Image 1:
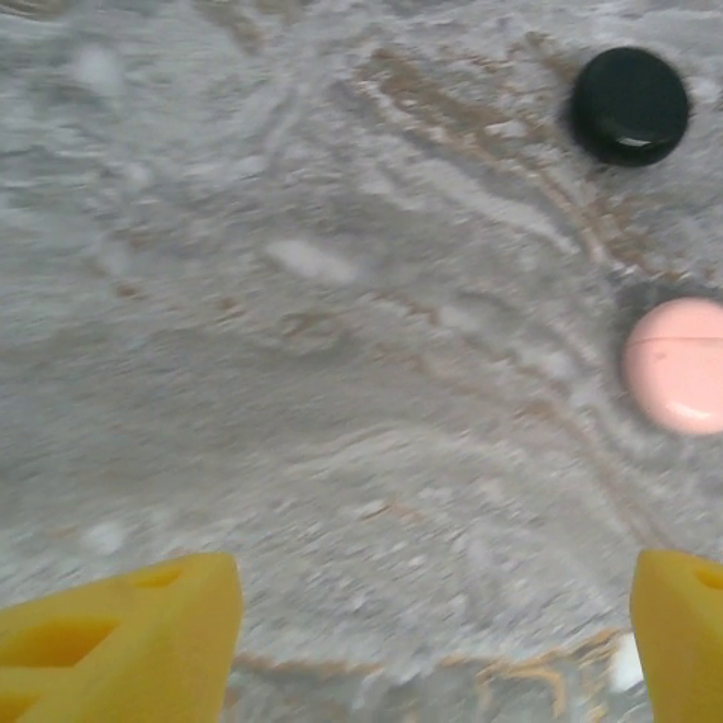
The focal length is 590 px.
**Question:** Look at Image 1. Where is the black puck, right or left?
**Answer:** right

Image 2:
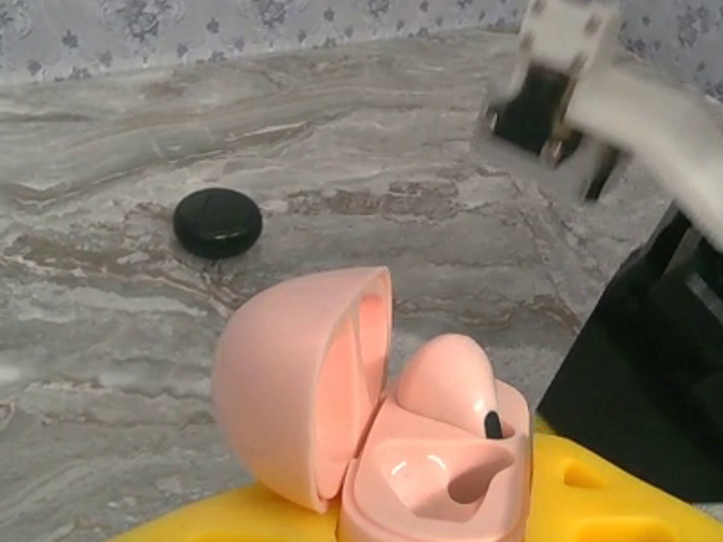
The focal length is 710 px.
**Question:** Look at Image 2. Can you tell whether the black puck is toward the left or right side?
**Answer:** left

